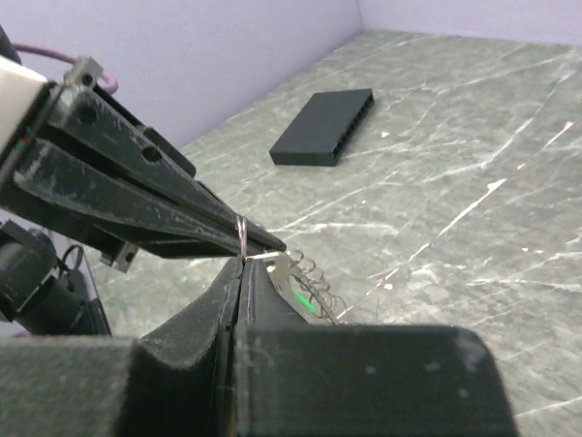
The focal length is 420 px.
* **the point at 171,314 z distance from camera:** 46.5 cm
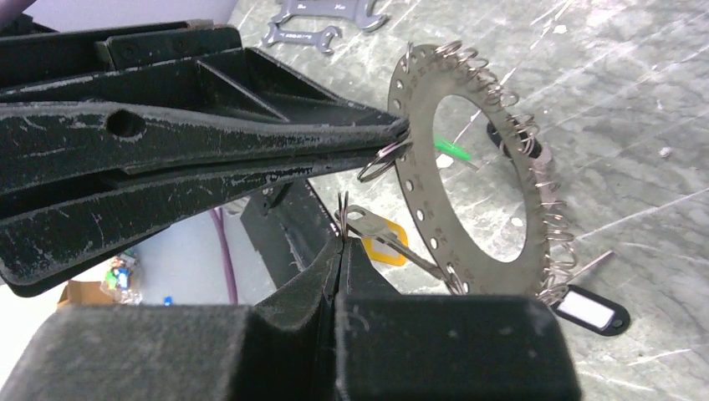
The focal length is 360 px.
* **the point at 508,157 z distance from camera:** 26.9 cm
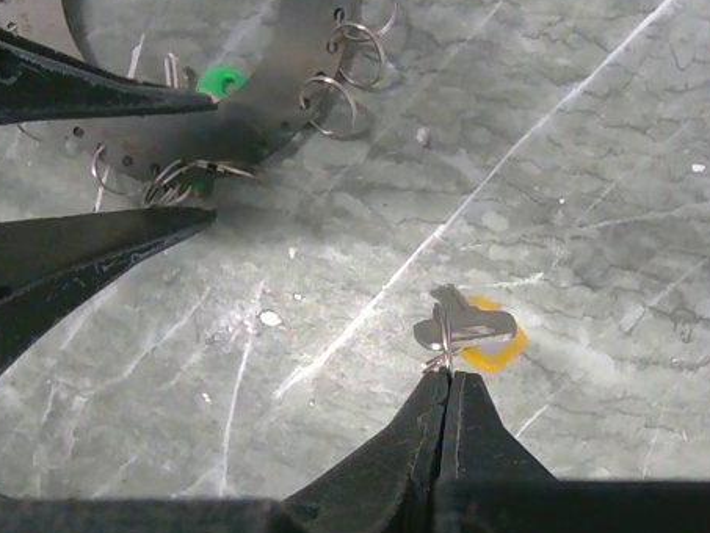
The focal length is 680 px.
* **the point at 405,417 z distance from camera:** 11.3 cm
